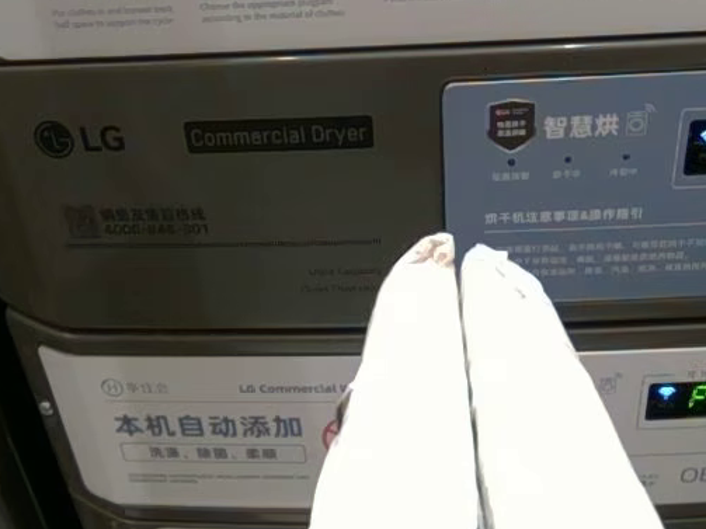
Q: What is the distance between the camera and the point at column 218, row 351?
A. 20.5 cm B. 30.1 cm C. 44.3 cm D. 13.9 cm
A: C
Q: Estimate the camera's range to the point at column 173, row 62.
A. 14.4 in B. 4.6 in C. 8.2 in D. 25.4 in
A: A
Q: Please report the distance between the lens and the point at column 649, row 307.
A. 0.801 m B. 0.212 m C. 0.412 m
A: C
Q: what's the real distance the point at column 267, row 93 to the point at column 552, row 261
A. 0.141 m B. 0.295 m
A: A
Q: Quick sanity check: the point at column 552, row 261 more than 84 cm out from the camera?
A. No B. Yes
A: A
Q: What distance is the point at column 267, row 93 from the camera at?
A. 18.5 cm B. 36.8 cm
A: B
